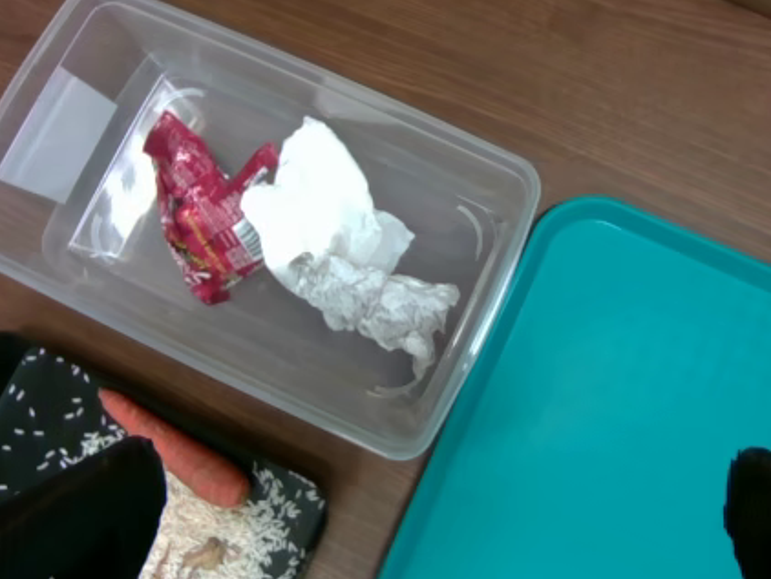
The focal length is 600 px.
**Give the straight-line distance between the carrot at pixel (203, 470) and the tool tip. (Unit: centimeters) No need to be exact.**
36 cm

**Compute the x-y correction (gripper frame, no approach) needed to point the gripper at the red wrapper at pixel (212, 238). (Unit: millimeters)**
163 mm left, 94 mm down

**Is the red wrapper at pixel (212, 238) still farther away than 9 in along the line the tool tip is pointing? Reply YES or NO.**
YES

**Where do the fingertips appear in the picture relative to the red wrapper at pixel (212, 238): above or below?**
below

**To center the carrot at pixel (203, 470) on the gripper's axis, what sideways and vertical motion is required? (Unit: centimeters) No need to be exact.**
17 cm left, 23 cm down

